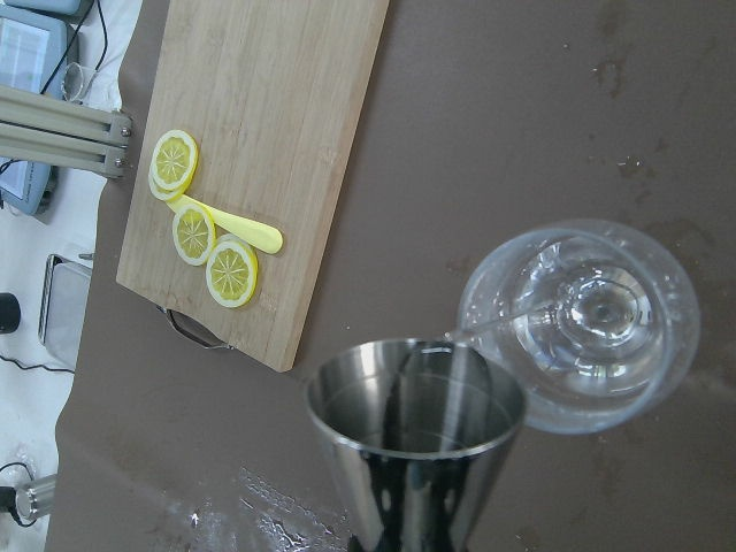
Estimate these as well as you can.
Distance from point (x=116, y=475) to point (x=231, y=459) (cm)?
~18.5 cm
Estimate depth: point (x=124, y=146). I need it in cm.
~56.5 cm
Kindly provide the distance between point (x=87, y=523) and point (x=124, y=146). I need it in cm.
~44.3 cm
Point (x=87, y=523) closer than point (x=6, y=113)?
no
